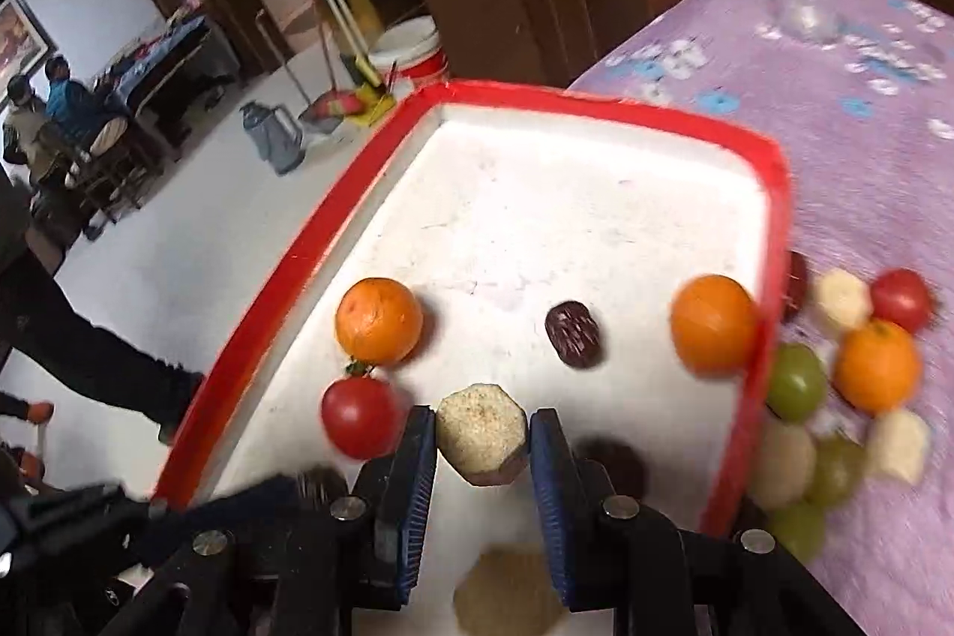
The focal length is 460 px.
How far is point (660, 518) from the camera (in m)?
0.074
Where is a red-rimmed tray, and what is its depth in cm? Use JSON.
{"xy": [779, 205], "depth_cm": 16.6}
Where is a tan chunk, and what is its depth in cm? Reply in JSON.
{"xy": [481, 438], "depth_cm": 11.6}
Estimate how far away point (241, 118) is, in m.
2.584
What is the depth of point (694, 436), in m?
0.148
